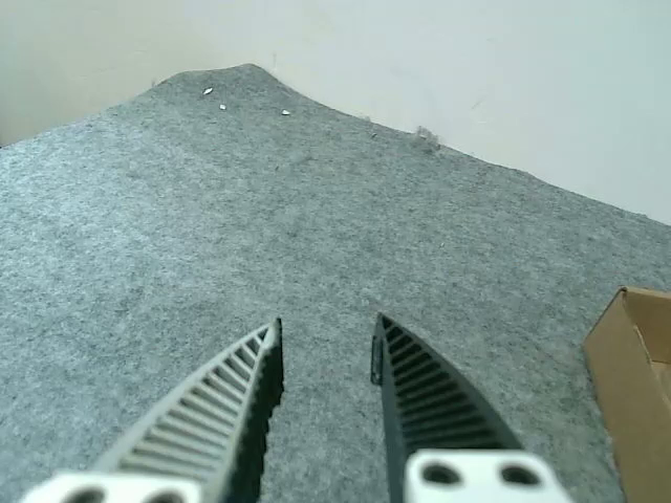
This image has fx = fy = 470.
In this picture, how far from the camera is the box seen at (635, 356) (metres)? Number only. 0.240
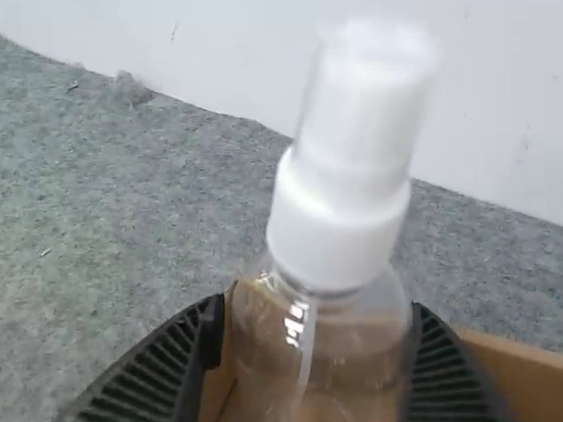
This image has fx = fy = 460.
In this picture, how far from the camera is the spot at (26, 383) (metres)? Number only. 0.181
